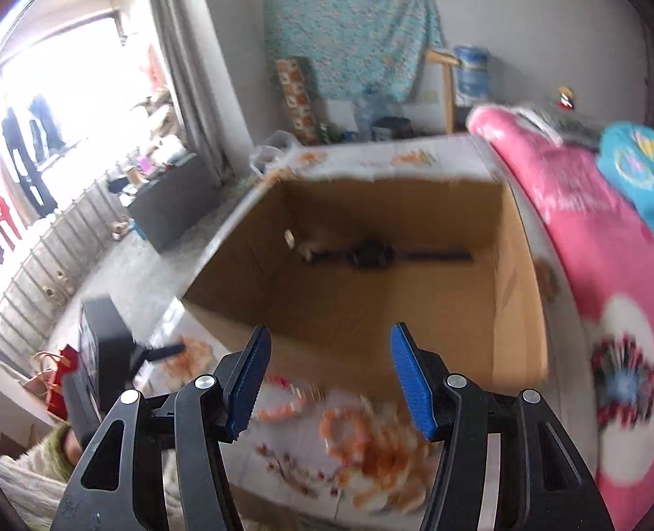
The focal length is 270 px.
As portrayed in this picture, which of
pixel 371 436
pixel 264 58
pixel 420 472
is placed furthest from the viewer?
pixel 264 58

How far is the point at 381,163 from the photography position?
2.068ft

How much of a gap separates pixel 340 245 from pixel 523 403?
358mm

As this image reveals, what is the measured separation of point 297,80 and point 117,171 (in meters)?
1.84

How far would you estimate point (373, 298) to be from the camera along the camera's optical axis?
337mm

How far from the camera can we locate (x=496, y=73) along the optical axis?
1256 mm

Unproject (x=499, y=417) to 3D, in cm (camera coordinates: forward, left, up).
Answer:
(6.0, -5.4, -4.8)

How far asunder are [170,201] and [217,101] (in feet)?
2.57

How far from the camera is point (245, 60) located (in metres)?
1.43

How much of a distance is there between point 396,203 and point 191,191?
1.56 m

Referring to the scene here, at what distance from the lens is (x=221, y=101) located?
1487mm

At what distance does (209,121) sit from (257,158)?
488mm

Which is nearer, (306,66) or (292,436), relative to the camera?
(292,436)

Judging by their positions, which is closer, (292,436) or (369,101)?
(292,436)

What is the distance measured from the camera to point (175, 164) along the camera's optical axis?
54.60 inches

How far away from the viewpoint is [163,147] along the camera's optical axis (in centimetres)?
148.8

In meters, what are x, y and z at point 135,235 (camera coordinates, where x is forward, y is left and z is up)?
(1.778, 1.594, 0.247)

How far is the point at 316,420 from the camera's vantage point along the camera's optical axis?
25.9cm

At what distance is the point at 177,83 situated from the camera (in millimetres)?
1272

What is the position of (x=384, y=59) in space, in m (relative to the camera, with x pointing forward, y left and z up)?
(1.485, -0.412, 1.520)

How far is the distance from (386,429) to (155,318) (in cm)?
123.9

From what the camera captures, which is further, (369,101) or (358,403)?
(369,101)

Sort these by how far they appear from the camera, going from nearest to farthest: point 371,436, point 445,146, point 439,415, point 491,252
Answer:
point 439,415
point 371,436
point 491,252
point 445,146
